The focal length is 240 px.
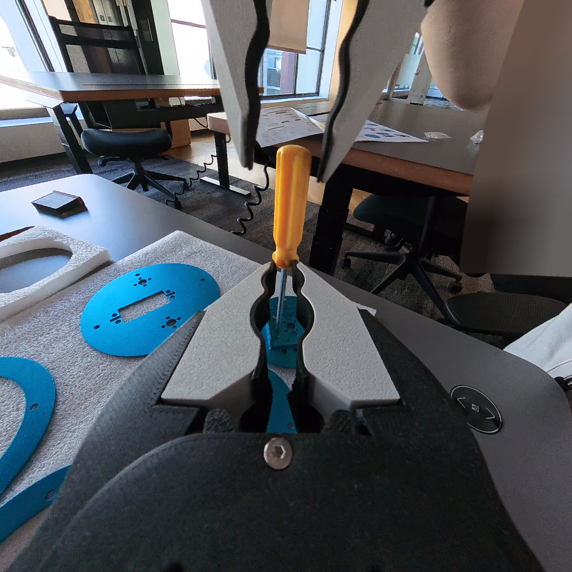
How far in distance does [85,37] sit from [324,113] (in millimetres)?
1842

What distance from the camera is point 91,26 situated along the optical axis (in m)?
1.50

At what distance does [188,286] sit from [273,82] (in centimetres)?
611.5

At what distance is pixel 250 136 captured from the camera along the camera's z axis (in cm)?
10.8

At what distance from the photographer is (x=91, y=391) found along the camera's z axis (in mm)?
170

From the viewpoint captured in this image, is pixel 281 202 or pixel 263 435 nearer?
pixel 263 435

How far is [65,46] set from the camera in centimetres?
148.8

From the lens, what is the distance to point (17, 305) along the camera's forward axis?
0.703 feet

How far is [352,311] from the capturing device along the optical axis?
95mm

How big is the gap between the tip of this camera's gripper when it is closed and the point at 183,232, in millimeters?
235

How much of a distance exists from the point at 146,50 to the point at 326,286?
12.213 ft

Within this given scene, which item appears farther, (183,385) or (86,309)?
(86,309)

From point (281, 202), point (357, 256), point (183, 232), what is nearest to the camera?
point (281, 202)

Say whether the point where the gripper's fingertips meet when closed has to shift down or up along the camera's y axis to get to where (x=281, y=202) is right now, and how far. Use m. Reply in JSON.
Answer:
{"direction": "up", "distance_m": 0.030}

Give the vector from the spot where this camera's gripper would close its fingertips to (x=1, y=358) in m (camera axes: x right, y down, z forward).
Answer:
(-0.213, 0.069, 0.027)

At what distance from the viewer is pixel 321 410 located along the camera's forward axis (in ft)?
0.24

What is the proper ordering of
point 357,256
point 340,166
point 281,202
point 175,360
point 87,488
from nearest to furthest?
point 87,488
point 175,360
point 281,202
point 340,166
point 357,256

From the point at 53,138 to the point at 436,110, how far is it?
10.620 feet

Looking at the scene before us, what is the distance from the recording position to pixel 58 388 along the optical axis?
169 mm

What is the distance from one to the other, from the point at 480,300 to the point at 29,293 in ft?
2.00

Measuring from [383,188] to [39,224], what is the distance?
1.924 feet

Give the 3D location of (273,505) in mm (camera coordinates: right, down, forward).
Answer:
(-2, 39, 43)

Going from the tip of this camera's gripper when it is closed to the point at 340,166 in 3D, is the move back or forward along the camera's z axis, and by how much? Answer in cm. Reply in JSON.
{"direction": "forward", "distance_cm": 37.9}

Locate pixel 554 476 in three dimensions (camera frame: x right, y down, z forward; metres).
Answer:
(0.171, 0.121, 0.153)

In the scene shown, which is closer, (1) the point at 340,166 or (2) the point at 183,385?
(2) the point at 183,385

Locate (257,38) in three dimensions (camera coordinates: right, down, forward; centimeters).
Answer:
(-1.1, -9.1, 8.8)

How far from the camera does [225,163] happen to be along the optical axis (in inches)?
80.57
